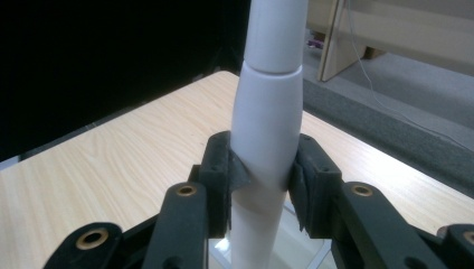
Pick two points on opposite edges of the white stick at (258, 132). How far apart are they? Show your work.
Real size ≈ 2.4 cm
Endpoints: (231, 130), (298, 137)
Size in pixels = √((298 − 231)² + (137 − 130)²) = 67 px
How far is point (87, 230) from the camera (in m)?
0.060
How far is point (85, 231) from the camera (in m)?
0.060
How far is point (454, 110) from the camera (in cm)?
163.8
